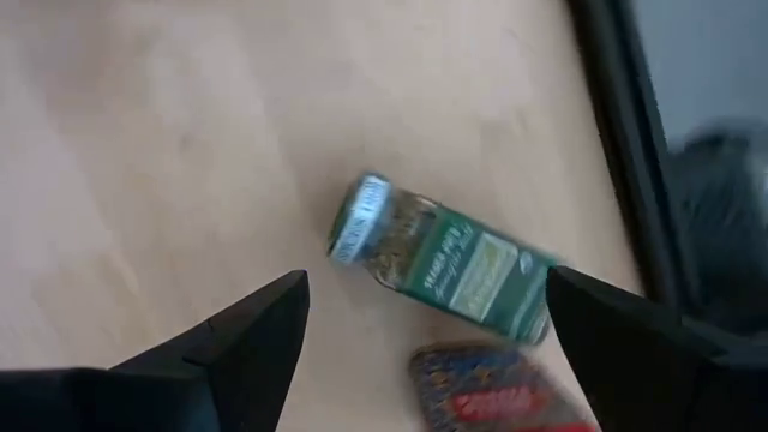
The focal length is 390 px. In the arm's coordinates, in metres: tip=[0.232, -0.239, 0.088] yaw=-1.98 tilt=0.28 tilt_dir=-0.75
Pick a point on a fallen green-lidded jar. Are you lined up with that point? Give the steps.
Fallen green-lidded jar: at (439, 257)
Going straight down, the gripper lands at: (399, 252)
Offset right in the image ≈ 0.016 m
Offset up in the image ≈ -0.002 m
Image right, in the arm's axes = (cos(yaw), sin(yaw)) = (cos(-1.98), sin(-1.98)) = (-0.398, -0.917)
Image up, in the arm's axes = (-sin(yaw), cos(yaw)) = (0.917, -0.398)
Move = offset right × image right + offset up × image up = 0.016 × (-0.398, -0.917) + (-0.002) × (0.917, -0.398) = (-0.008, -0.014) m
New position = tip + move = (0.232, -0.239) + (-0.008, -0.014) = (0.224, -0.253) m
Distance to move = √((-0.008)² + (-0.014)²) = 0.016 m
Lined up (within 0.02 m)? 0.016 < 0.02, so yes
